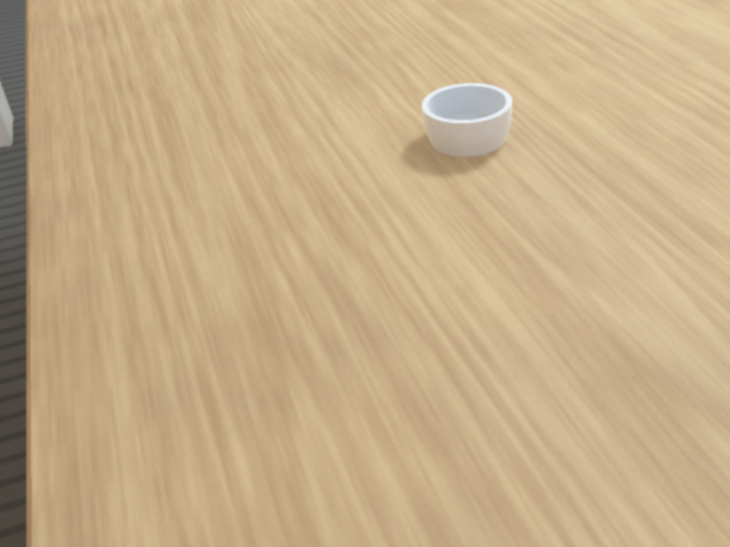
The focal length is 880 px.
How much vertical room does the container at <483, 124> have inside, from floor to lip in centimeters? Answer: ~1.3 cm
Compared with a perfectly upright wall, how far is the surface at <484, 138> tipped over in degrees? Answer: ~8°
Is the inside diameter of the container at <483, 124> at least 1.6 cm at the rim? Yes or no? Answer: Yes
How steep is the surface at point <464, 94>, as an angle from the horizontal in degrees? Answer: ~88°
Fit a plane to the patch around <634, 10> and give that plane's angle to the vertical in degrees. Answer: ~90°
